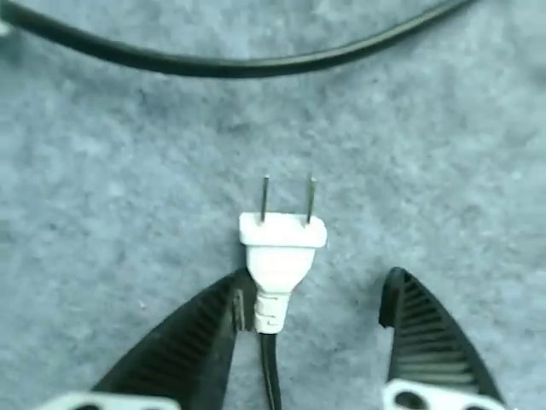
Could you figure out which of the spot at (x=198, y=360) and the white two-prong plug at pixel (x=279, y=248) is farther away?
white two-prong plug at pixel (x=279, y=248)

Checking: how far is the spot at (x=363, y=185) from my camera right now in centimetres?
11.3

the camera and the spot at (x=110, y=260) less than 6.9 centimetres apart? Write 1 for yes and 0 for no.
0

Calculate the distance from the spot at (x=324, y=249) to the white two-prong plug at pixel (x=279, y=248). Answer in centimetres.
1.8

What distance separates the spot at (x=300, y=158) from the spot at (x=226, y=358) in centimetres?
5.7

